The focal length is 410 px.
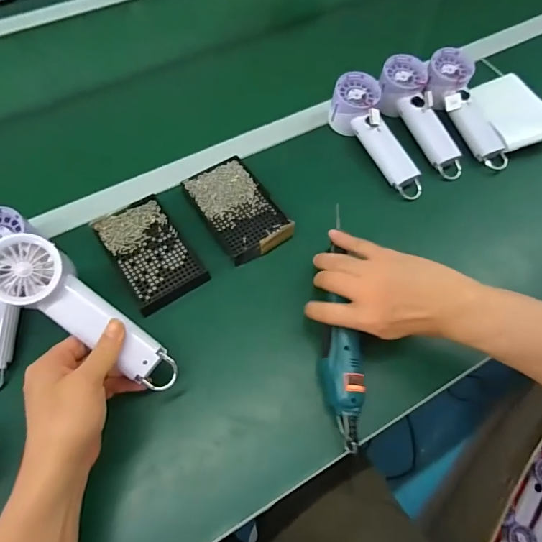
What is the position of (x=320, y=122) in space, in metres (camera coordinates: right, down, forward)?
(0.075, -0.227, 0.625)

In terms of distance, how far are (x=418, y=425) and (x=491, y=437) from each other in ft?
0.909

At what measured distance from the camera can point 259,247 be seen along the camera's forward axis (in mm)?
503

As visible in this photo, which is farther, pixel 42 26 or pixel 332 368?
pixel 42 26

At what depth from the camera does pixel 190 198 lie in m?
0.542

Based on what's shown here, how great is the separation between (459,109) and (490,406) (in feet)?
2.773

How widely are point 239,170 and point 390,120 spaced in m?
0.252

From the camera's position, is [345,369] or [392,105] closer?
[345,369]

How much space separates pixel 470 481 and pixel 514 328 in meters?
0.605

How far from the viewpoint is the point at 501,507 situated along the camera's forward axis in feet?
2.172

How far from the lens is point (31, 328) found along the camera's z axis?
1.547ft

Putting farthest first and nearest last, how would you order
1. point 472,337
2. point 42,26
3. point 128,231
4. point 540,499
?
point 540,499 → point 42,26 → point 128,231 → point 472,337

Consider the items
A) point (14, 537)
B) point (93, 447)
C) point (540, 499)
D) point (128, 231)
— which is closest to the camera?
point (14, 537)

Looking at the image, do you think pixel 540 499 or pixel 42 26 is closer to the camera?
pixel 42 26

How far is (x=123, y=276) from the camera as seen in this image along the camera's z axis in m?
0.475

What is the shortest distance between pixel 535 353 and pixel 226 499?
1.109 ft

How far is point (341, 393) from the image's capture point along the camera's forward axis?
1.303 ft

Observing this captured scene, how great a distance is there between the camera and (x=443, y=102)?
60.5cm

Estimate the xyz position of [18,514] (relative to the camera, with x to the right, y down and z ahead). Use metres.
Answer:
(-0.185, 0.178, 0.299)

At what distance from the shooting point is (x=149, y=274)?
0.487 metres

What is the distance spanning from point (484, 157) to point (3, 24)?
2.944ft

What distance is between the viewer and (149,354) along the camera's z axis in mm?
390

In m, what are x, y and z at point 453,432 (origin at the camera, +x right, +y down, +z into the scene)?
(0.508, 0.450, 1.118)
